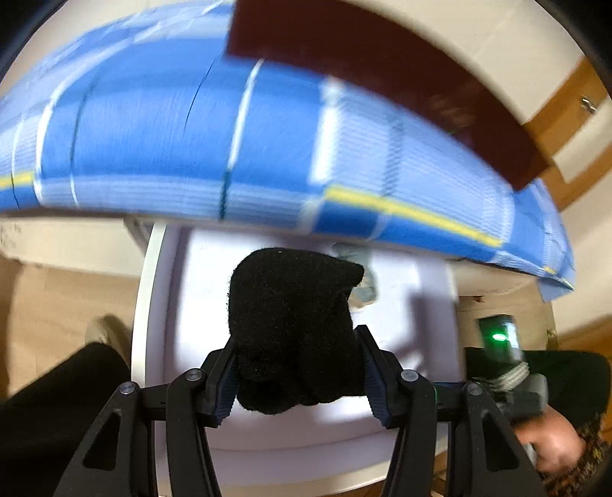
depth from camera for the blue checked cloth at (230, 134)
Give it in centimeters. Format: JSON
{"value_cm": 9.7}
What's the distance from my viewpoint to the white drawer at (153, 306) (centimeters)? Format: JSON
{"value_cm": 22.3}
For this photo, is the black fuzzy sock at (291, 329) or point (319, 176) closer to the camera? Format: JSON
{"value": "black fuzzy sock at (291, 329)"}
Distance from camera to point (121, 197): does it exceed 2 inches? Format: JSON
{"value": true}
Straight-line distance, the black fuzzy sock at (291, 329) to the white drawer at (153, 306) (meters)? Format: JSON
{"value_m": 0.215}
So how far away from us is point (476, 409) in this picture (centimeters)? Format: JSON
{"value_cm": 4.9}
